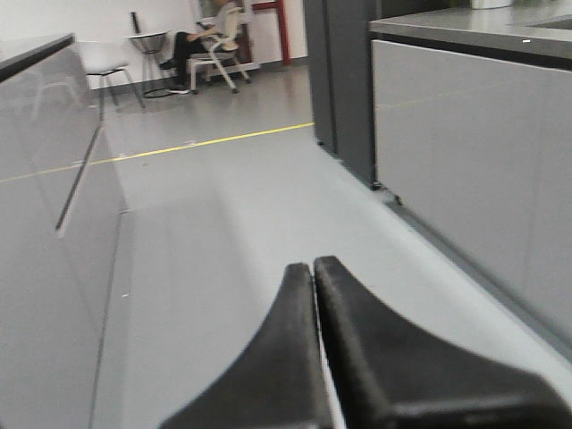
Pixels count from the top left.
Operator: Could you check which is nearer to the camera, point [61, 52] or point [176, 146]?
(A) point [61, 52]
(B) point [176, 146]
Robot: (A)
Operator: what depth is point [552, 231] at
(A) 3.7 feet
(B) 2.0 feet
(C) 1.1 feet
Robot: (A)
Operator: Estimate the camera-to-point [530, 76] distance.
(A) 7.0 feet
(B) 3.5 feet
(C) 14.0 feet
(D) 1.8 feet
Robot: (B)
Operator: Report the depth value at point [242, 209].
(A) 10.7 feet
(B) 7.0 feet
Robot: (B)
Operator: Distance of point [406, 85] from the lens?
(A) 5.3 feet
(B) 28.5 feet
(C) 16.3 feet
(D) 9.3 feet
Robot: (A)
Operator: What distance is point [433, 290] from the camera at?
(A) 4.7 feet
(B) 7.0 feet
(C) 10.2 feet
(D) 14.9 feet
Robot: (A)
